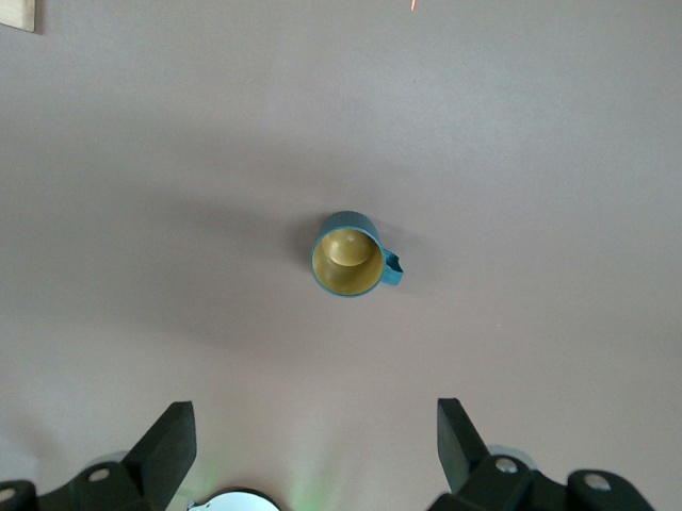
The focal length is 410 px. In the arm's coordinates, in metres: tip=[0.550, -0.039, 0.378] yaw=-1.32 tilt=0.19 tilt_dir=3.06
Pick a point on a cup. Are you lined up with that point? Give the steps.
Cup: at (352, 261)
Going straight down, the gripper lands at: (349, 218)
Gap right in the picture ≈ 0.002 m
Gap up in the picture ≈ -0.055 m
Picture right, in the arm's axes = (cos(yaw), sin(yaw)) = (cos(-1.32), sin(-1.32)) = (0.248, -0.969)
Picture up, in the arm's axes = (-sin(yaw), cos(yaw)) = (0.969, 0.248)
Move = gap right * picture right + gap up * picture up = 0.002 * (0.248, -0.969) + (-0.055) * (0.969, 0.248) = (-0.053, -0.016) m
Target = tip + move = (0.550, -0.039) + (-0.053, -0.016) = (0.497, -0.055) m
Distance to move = sqrt((-0.053)^2 + (-0.016)^2) = 0.055 m
Lined up (within 0.02 m)? 0.055 >= 0.02, so no
